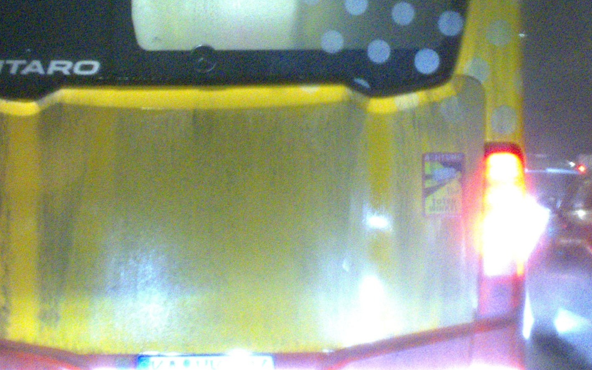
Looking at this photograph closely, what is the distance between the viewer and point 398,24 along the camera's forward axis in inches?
212

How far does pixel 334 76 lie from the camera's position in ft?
17.7

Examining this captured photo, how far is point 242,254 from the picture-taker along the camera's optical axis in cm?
538

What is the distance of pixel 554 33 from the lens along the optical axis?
5363 mm

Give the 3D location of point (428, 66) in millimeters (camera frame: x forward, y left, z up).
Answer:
(5447, -509, 452)

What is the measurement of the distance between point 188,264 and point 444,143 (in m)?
1.07

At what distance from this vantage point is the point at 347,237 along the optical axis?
5402mm

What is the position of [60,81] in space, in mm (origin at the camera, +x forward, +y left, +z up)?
(5378, 890, 387)

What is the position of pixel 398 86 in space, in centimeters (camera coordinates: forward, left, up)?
(541, -39, 37)

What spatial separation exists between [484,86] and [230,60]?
97 cm

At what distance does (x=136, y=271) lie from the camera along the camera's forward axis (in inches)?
212

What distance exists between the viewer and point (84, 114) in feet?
17.6

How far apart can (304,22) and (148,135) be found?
2.39ft

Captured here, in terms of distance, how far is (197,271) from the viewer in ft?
17.6

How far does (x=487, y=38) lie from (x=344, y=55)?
0.54 m

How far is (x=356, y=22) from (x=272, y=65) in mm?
359

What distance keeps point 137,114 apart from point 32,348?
3.15 feet

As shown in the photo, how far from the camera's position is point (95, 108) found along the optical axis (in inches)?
211
